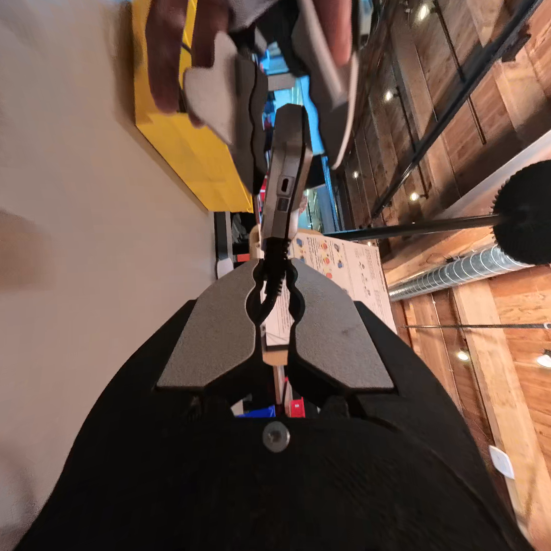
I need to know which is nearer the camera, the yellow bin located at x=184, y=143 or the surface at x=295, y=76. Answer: the surface at x=295, y=76
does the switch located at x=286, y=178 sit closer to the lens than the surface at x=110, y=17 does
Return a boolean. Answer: true
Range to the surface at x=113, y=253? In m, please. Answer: around 0.224 metres
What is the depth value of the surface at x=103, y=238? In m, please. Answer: around 0.212 metres
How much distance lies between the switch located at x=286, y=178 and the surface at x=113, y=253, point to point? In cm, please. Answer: around 19.7 centimetres
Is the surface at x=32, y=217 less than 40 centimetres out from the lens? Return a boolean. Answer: true
